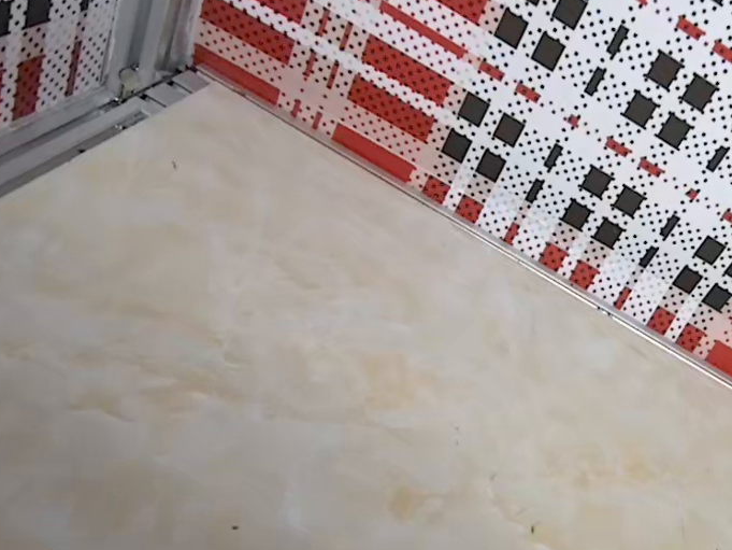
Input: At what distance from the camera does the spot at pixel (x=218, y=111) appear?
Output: Around 56.4 cm
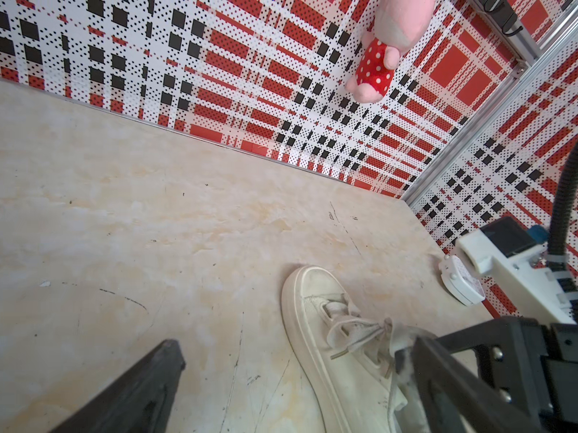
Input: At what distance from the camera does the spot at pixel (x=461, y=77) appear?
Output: Around 58.7 cm
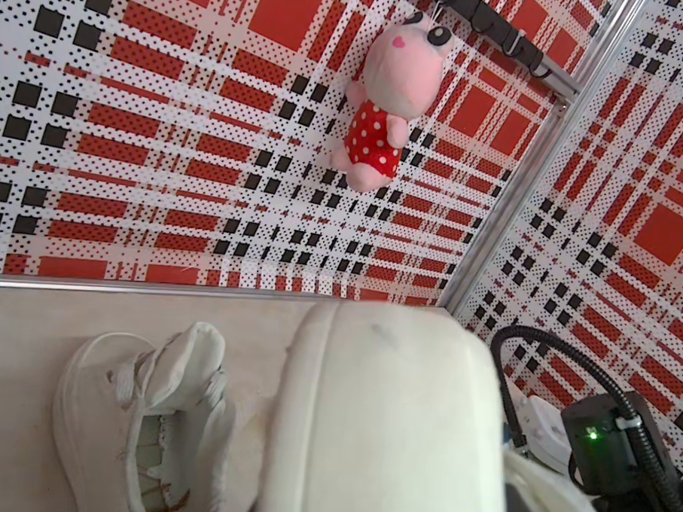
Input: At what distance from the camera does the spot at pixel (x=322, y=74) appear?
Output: Around 62.4 cm
